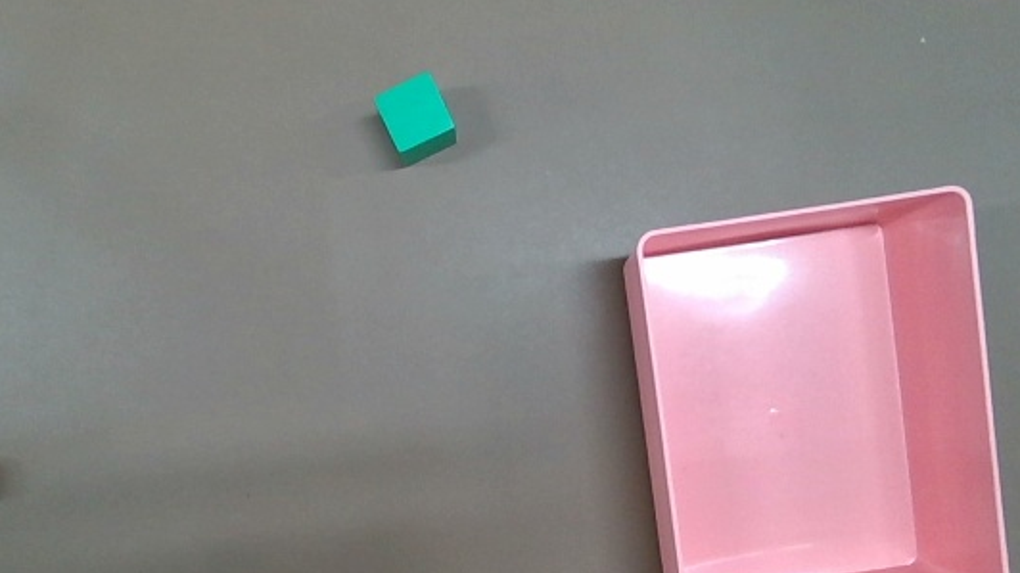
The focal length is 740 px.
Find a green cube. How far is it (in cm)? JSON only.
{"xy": [411, 108], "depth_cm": 57.6}
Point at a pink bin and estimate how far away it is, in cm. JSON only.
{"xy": [811, 366], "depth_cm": 63.2}
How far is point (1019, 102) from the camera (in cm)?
61.0
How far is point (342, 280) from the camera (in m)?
0.635
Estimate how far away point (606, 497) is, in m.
0.644
